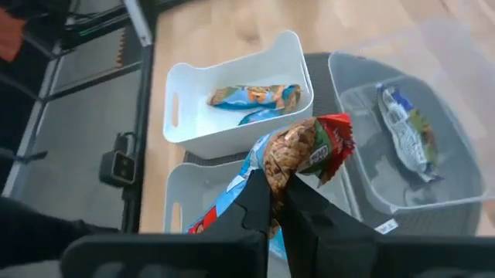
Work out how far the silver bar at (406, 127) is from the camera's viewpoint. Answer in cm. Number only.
29.3
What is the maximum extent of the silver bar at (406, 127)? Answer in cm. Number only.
12.1
